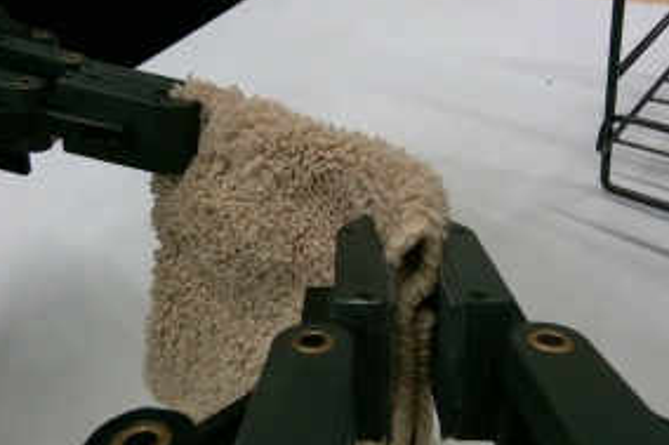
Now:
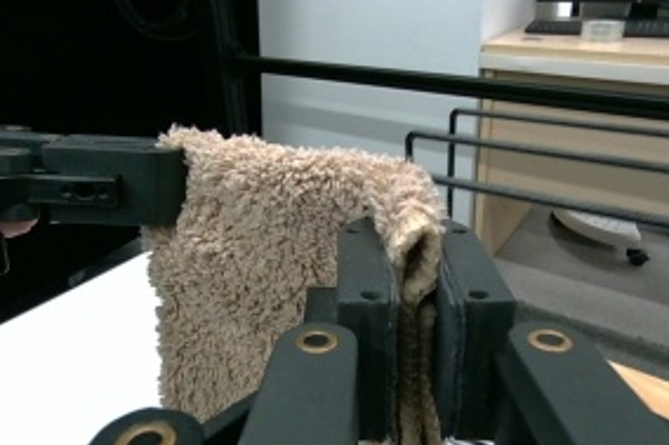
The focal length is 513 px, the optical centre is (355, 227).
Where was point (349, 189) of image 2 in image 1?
moved
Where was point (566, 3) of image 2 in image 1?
out of view
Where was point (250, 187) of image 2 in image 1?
moved
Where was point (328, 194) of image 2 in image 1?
moved
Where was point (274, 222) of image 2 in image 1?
moved
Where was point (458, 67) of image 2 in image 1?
out of view
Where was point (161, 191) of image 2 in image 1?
moved
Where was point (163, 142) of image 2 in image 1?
moved
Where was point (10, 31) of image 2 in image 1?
out of view
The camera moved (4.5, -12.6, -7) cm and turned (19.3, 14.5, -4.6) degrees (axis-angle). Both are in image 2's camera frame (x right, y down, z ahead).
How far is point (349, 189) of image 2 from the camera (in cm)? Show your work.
In image 1: it moved, so can't triangulate
Depth ≈ 11.9 cm
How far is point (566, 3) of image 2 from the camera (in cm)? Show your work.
In image 1: out of view, so can't triangulate
Depth ≈ 164.0 cm
